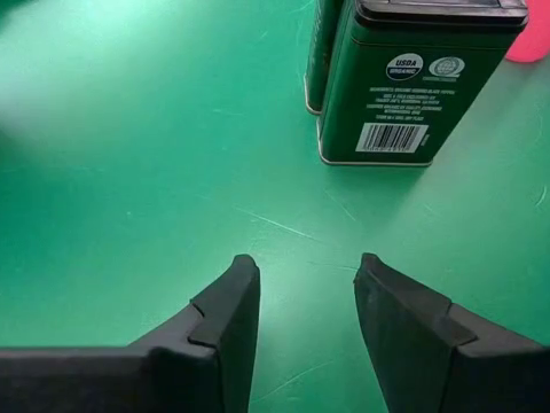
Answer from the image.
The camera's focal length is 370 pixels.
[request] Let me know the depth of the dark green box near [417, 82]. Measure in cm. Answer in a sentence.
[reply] The camera sees the dark green box near [417, 82] at a depth of 14.3 cm.
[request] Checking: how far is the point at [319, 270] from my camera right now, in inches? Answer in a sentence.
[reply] Seen from the camera, the point at [319, 270] lies at a depth of 6.4 in.
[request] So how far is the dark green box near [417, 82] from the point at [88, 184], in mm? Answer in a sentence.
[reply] The distance of the dark green box near [417, 82] from the point at [88, 184] is about 156 mm.
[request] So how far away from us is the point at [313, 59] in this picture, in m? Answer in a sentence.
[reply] In this image, the depth of the point at [313, 59] is roughly 0.182 m.
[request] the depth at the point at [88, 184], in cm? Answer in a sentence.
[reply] The point at [88, 184] is at a depth of 18.1 cm.
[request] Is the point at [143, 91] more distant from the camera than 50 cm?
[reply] No.
